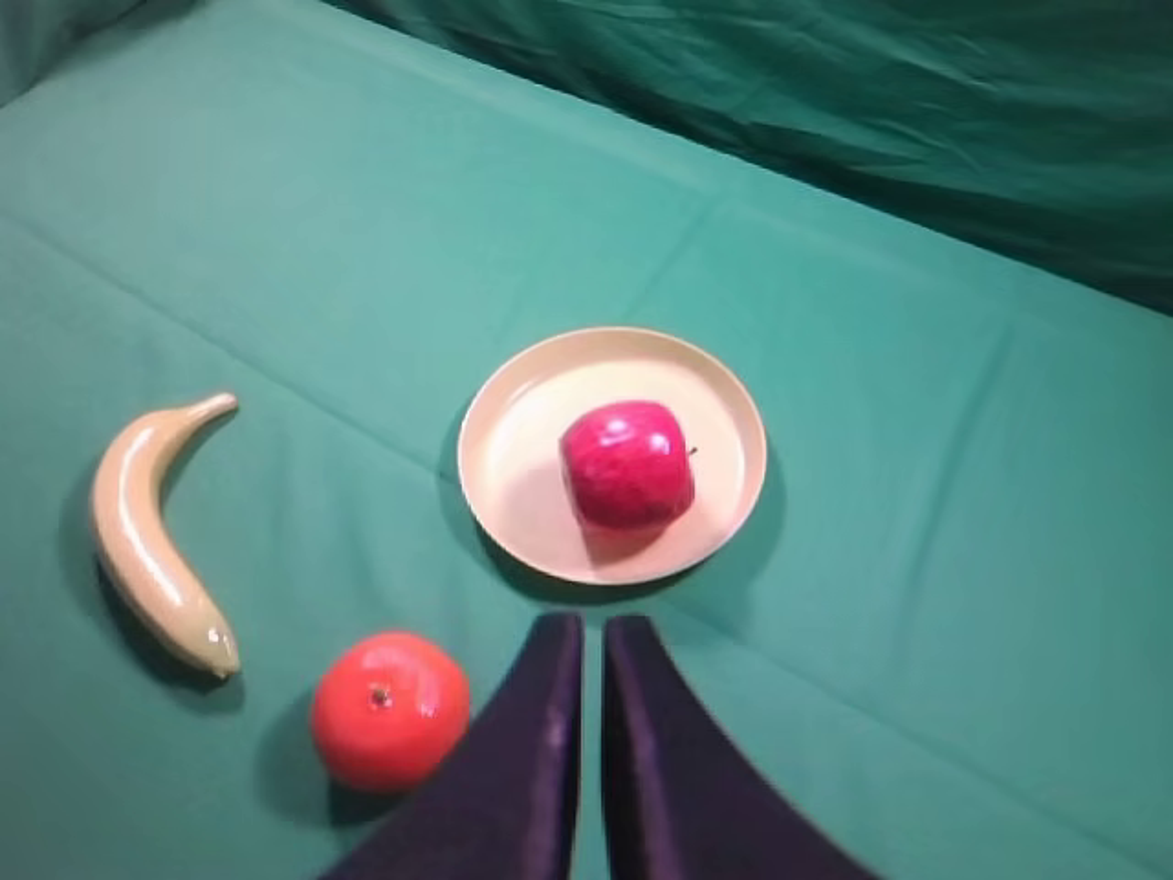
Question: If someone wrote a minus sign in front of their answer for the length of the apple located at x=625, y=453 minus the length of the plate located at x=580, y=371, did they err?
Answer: no

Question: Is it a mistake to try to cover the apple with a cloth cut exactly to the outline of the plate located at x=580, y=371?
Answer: no

